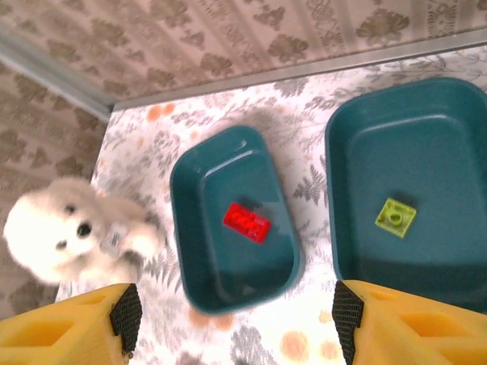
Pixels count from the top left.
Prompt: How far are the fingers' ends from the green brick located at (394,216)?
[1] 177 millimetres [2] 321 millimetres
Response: 2

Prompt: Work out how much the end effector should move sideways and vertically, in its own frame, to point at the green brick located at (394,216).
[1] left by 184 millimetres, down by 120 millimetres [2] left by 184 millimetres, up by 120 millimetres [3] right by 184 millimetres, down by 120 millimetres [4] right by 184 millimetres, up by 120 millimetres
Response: 3

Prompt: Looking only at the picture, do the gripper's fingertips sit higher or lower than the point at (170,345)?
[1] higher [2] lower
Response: 1

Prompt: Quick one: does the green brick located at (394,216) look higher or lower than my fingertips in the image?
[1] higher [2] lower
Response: 1

